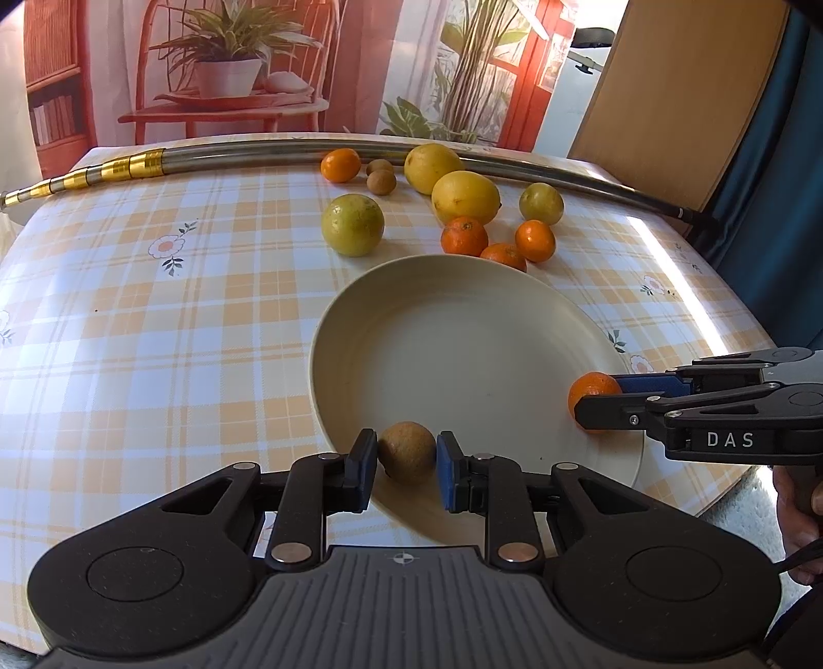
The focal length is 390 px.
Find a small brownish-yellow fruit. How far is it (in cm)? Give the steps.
Pixel: (407, 456)
Opposite edges: (406, 421), (406, 483)
Size in the image = 483 - 421 = 62 px
Real size: about 2.3 cm
Depth = focal length * real size / size in the image = 390 * 2.3 / 62 = 14.5 cm
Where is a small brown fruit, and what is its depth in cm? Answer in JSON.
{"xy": [381, 163], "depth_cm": 36.0}
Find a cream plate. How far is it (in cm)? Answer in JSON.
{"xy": [461, 345], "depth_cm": 24.3}
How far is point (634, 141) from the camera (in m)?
0.600
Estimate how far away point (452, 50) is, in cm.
62.0
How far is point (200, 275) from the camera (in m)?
0.244
